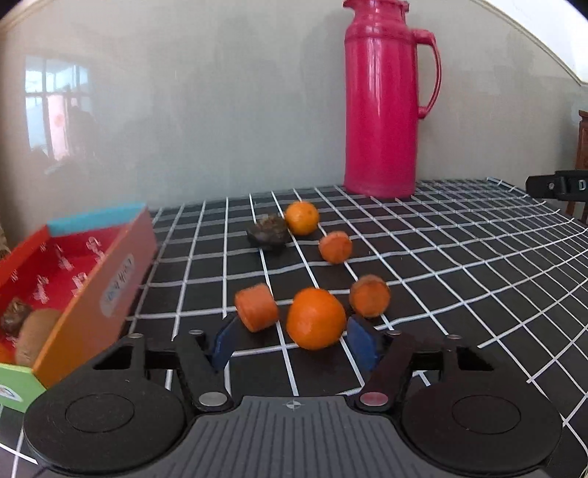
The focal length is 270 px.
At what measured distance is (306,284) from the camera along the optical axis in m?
0.235

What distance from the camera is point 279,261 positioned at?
0.269 meters

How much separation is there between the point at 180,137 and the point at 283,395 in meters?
0.438

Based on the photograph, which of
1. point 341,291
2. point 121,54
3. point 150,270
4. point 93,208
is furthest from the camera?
point 93,208

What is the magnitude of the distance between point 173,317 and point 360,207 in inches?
11.77

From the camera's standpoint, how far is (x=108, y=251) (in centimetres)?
17.6

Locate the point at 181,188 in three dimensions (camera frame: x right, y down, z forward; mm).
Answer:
(-203, -119, 458)

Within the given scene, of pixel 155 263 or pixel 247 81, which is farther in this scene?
pixel 247 81

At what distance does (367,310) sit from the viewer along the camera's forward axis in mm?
184

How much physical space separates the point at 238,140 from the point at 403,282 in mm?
366

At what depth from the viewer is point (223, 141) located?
439 mm

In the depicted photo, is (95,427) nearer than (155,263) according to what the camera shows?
Yes

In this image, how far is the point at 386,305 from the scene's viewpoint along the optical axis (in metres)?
0.185

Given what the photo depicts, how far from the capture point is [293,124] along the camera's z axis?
451mm

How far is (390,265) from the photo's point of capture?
0.256 meters

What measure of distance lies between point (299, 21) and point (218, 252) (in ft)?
1.410

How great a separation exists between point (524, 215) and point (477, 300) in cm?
33.1

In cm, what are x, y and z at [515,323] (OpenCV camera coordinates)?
(18.4, 5.8, 16.8)

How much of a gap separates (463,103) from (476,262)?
48.5 cm

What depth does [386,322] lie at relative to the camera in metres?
0.189

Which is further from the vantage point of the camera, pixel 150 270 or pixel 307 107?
pixel 307 107

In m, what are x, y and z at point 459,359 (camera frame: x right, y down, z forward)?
(0.059, 0.038, 0.080)

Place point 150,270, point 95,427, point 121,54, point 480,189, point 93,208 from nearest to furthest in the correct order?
point 95,427, point 150,270, point 121,54, point 93,208, point 480,189
